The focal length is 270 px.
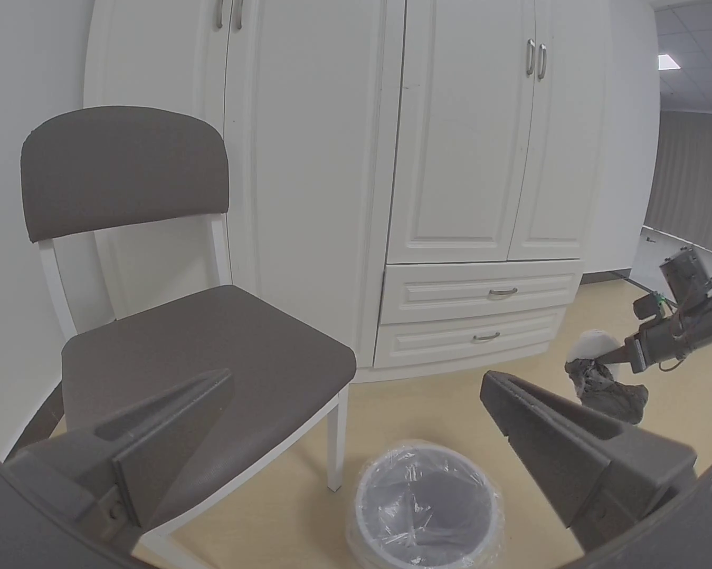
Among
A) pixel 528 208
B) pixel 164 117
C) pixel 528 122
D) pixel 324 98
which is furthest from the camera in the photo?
pixel 528 208

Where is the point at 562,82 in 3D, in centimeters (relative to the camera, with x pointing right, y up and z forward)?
(62.3, 57.3, 54.7)

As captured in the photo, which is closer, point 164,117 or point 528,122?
point 164,117

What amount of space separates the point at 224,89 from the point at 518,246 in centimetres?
90.8

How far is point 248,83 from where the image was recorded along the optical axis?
466 millimetres

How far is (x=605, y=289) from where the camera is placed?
163.4 cm

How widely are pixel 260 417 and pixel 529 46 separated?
100.1 cm

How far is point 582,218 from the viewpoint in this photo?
0.77m

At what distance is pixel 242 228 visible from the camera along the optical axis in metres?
0.61

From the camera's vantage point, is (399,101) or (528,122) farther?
(528,122)

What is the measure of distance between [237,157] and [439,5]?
0.61m

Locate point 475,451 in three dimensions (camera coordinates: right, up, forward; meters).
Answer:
(0.331, -0.480, 0.689)

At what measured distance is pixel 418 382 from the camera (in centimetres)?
94.0

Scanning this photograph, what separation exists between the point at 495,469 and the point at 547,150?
910 millimetres

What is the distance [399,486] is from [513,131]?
0.89 meters

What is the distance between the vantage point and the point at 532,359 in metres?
1.03

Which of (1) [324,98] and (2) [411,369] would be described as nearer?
(1) [324,98]

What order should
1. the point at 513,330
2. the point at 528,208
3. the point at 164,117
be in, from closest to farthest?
the point at 164,117, the point at 528,208, the point at 513,330

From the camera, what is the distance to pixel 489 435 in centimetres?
73.1

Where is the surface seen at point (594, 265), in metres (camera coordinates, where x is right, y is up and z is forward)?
(1.777, 0.076, 1.645)

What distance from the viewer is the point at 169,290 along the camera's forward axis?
2.131 ft

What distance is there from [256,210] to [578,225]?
1.04 m

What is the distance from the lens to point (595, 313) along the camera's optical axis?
134.1cm
